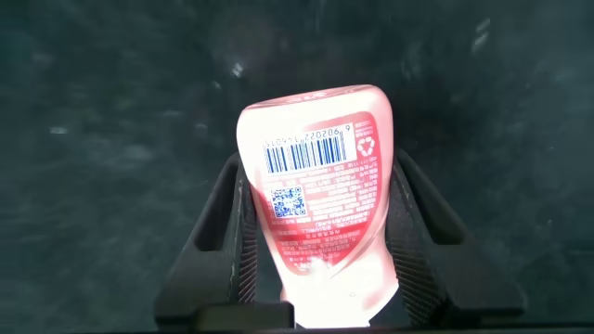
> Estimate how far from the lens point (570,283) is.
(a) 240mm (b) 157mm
(b)
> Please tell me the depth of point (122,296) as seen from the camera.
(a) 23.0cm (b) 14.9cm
(b)
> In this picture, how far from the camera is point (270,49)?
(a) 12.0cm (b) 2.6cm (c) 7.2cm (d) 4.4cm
(a)
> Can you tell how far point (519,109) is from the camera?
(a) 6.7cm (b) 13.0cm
(b)
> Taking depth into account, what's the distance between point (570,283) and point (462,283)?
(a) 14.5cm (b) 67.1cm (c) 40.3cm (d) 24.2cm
(a)
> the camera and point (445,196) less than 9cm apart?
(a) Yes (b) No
(b)
